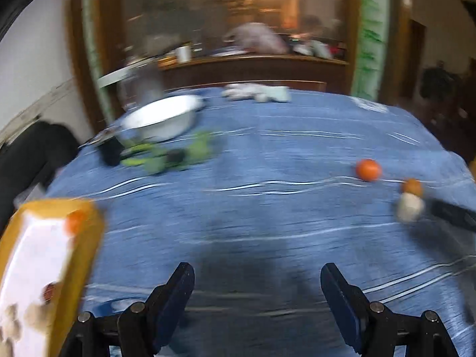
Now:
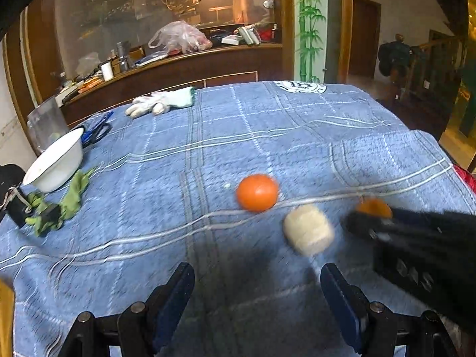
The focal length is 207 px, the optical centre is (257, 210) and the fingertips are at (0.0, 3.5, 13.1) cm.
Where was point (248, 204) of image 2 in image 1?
[365, 175]
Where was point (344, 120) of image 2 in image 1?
[404, 137]
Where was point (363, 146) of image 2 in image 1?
[418, 156]
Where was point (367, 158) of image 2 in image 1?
[421, 164]
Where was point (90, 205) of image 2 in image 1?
[230, 155]
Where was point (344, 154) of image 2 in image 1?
[407, 159]
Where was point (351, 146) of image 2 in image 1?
[411, 155]
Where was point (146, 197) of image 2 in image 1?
[286, 159]
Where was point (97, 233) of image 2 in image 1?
[247, 175]
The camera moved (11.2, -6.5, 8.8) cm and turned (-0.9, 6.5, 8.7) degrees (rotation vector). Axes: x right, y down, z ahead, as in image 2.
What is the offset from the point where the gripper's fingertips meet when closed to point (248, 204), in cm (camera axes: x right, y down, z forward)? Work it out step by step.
In image 1: (365, 175)
Lens distortion: too large to triangulate
Depth ~ 16.7 cm
Right of the camera = (x - centre x) * depth / focal length = (248 - 257) * 16.7 / 207 = -0.7 cm
Down from the camera = (y - centre y) * depth / focal length = (204 - 210) * 16.7 / 207 = -0.5 cm
From the fingertips = (right, down, depth) - fingertips = (-0.7, -0.5, 16.7) - (0.0, 3.5, 13.1) = (-0.7, -4.0, 3.6) cm
Between the fingers? no
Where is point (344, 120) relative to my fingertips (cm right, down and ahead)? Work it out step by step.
In image 1: (404, 137)
Lens distortion: too large to triangulate
Depth ~ 28.3 cm
Right of the camera ~ 13.6 cm
Down from the camera ~ -14.1 cm
From the fingertips = (right, down, depth) - fingertips = (13.6, -14.1, 28.3) - (0.0, 3.5, 13.1) = (13.6, -17.6, 15.2) cm
Between the fingers? no
